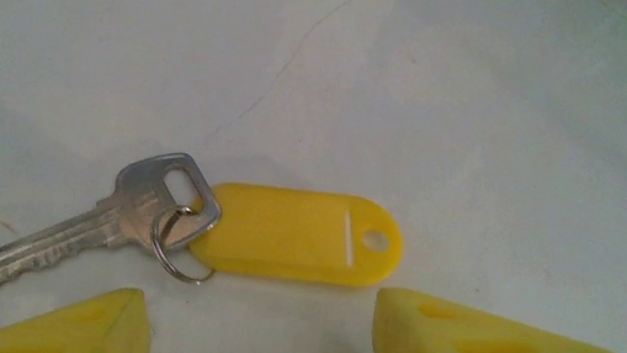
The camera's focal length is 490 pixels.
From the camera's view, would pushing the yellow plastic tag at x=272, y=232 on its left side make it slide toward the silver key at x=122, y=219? No
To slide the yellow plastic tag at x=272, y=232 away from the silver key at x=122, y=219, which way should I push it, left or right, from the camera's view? Right
